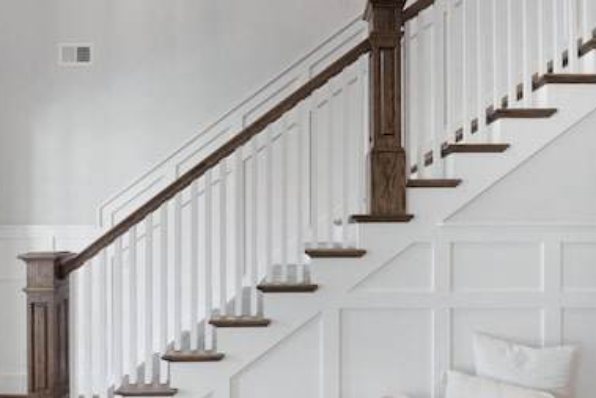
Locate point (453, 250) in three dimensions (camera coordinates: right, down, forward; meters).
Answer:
(0.81, 0.27, 2.71)

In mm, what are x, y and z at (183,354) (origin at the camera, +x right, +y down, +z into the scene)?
(-588, 802, 2650)

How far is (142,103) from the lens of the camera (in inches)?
168

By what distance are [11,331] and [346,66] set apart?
11.3 feet

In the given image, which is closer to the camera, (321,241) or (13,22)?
(321,241)

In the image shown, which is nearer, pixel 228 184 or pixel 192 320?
pixel 192 320

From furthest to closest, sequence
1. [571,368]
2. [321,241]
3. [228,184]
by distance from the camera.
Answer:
[228,184] > [321,241] > [571,368]

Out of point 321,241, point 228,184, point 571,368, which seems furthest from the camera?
point 228,184

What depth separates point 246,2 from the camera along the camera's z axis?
4275mm

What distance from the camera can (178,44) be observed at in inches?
169

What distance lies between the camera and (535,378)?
2.46 m

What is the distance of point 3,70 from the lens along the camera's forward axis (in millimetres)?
4332

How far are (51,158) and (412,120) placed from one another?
287cm

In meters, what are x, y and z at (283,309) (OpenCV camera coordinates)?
(-0.07, 0.57, 2.66)

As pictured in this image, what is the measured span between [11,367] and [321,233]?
2.87 metres

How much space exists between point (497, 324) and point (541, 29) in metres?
1.54

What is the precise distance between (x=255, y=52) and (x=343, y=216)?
2.09m

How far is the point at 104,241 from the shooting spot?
271cm

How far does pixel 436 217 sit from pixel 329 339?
84 cm

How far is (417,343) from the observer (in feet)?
8.78

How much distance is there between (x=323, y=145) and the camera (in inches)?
158

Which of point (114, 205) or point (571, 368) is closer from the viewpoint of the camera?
point (571, 368)

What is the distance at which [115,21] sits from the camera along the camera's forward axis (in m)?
4.32
